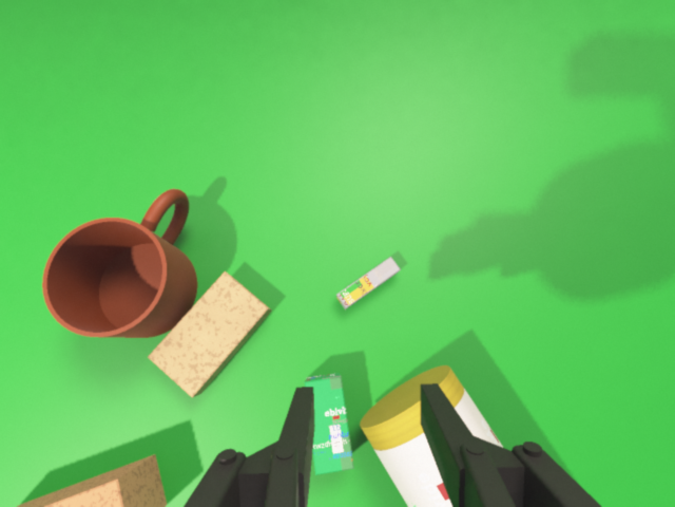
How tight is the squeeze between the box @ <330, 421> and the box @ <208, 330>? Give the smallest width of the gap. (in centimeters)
5 cm
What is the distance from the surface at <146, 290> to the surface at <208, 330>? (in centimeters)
6 cm
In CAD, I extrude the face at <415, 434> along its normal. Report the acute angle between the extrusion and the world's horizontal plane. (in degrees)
73°
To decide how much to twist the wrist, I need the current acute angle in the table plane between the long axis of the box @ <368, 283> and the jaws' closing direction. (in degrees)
34°
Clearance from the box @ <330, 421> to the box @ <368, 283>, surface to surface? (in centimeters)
5 cm
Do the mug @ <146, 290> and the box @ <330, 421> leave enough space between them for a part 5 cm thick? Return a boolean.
true
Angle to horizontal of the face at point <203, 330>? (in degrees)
0°
